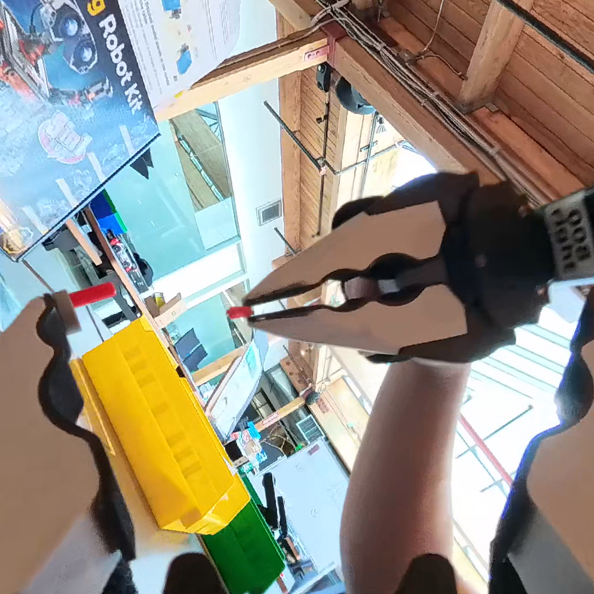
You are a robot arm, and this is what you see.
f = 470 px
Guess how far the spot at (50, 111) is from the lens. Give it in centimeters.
43.7 cm

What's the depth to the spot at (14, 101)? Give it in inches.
16.0 in

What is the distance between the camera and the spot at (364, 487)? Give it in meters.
0.346 m

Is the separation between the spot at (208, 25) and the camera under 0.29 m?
Nope

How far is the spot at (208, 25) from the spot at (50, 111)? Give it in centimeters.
29.6 cm

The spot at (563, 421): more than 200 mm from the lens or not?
Nope

